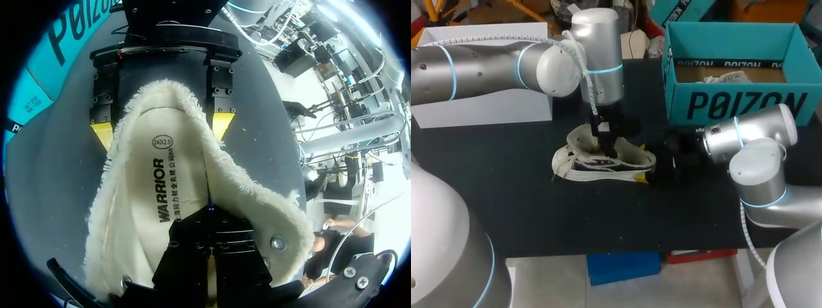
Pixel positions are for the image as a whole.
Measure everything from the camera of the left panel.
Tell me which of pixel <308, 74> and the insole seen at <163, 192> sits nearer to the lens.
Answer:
the insole seen at <163, 192>
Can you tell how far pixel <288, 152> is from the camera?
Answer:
roughly 7.8 in
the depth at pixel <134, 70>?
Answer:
roughly 4.9 in
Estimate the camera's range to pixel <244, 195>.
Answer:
roughly 2.9 in
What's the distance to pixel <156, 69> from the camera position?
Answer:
roughly 5.4 in
